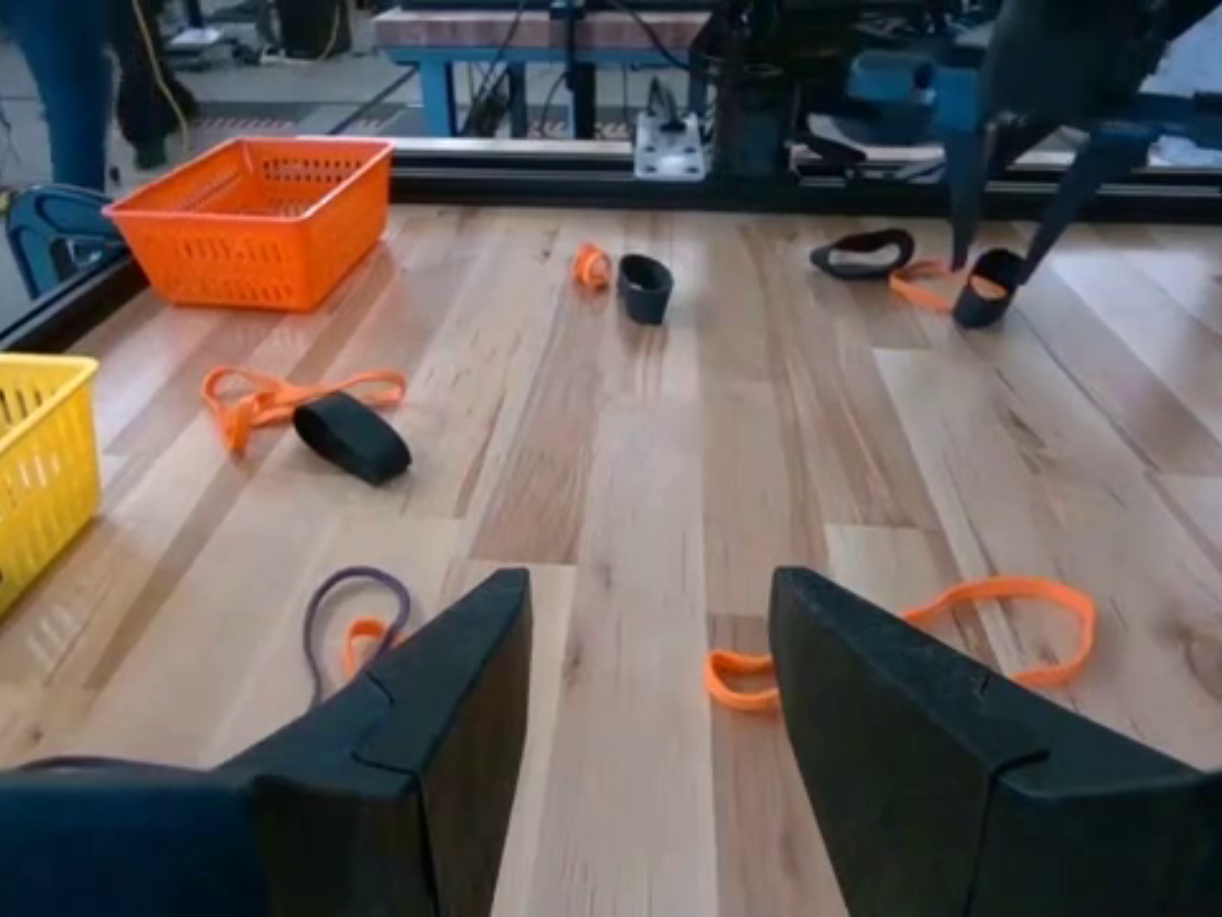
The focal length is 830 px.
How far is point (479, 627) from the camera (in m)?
0.09
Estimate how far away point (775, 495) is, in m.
0.32
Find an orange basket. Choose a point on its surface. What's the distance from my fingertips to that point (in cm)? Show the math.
Where the fingertips would meet: pixel (662, 609), depth ~ 11.0 cm
Orange basket: pixel (243, 227), depth ~ 42.2 cm
Forward = object depth - fingertip depth = 42.2 - 11.0 = 31.2 cm
Right of the fingertips ~ -18.6 cm
Down from the fingertips ~ -14.1 cm
Straight-line distance = sqrt(forward**2 + right**2 + down**2) = sqrt(31.2**2 + (-18.6)**2 + (-14.1)**2) = 39.0 cm
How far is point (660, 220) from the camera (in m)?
0.57
